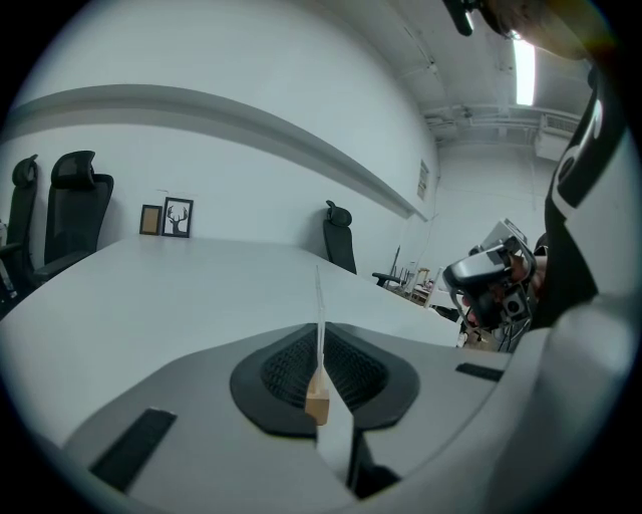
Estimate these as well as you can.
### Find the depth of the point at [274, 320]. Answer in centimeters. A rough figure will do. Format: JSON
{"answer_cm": 26}

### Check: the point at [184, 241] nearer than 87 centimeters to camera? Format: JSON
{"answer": true}

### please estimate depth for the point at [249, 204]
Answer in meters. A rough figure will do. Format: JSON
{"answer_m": 0.81}

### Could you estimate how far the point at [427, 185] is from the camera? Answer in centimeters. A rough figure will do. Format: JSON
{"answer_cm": 191}

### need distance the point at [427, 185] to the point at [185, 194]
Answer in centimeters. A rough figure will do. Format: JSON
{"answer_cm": 279}

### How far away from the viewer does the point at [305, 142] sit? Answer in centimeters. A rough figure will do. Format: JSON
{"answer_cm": 84}

